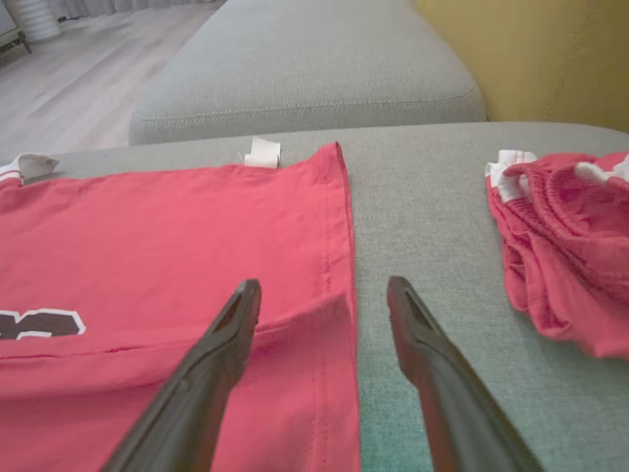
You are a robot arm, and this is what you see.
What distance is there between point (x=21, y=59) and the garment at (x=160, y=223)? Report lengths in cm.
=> About 304.0 cm.
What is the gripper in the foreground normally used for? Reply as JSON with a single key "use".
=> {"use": "grasping and moving objects"}
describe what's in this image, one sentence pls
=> A dark two-finger gripper is held over pinkish-red fabric items lying on a grey-green upholstered surface, with a grey cushion and a yellow padded section behind them.
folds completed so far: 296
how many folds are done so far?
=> 296 folds
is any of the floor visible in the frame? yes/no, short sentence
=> Yes, some of the floor shows at the top left.
